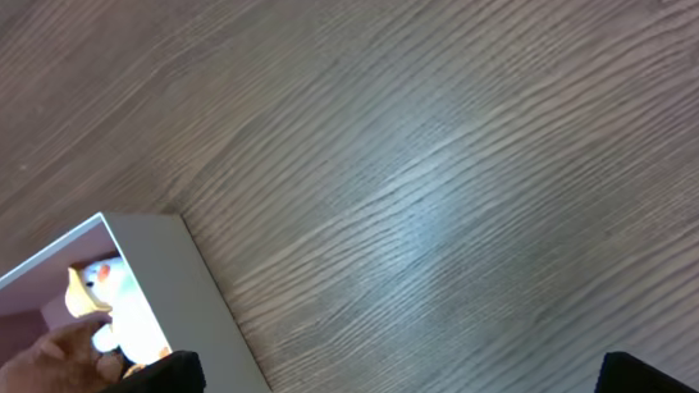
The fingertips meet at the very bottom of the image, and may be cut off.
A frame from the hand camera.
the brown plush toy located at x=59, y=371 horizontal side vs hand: Left.
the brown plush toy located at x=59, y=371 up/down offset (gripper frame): 0.183 meters down.
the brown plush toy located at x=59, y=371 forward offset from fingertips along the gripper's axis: 0.186 meters.
